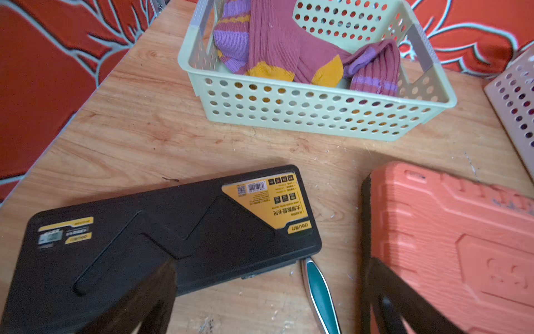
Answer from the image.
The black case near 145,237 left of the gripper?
yes
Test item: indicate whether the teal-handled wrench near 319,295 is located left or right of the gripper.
Confirmed: right.
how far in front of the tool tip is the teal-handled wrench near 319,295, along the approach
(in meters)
About 0.038 meters.
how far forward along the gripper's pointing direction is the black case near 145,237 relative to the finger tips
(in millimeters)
It's 56 millimeters.
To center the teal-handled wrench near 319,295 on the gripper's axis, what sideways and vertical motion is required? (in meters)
The gripper should go 0.045 meters to the right and 0.091 meters down.
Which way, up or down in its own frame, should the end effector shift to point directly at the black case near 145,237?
In the gripper's own frame, pointing straight at the black case near 145,237 requires the gripper to move down.
